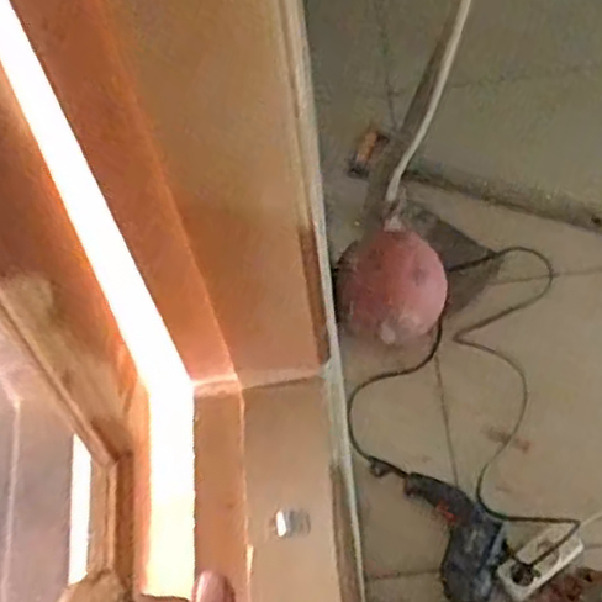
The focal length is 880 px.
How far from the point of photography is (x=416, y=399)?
5.138 feet

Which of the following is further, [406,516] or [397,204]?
[397,204]

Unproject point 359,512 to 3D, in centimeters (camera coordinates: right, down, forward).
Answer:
(9.2, 32.9, 138.1)

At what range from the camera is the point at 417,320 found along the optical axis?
154.0 cm

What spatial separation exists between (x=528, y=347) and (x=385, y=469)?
1.132 feet

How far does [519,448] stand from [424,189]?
523 millimetres

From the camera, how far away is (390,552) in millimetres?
1356

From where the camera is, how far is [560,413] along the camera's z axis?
1.47 m

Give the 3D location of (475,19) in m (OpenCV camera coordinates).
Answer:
(0.394, -0.638, 1.960)

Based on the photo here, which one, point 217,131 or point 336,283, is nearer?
point 217,131

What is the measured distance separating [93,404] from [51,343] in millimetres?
74

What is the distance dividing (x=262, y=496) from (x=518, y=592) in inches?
33.91

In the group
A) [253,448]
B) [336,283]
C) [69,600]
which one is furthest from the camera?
[336,283]

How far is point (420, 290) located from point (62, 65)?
1205mm

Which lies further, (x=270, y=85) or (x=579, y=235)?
(x=579, y=235)

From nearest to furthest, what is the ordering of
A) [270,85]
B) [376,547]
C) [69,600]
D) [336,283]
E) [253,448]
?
[69,600]
[270,85]
[253,448]
[376,547]
[336,283]

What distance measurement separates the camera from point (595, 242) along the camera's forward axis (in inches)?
64.78

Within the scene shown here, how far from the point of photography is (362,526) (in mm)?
1374

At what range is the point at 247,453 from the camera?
626mm

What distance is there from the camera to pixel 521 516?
54.75 inches

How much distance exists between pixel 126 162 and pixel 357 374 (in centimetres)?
116.3

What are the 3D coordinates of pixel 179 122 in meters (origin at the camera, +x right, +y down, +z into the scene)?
(-0.056, -0.082, 0.414)

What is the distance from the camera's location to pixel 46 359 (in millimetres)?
438
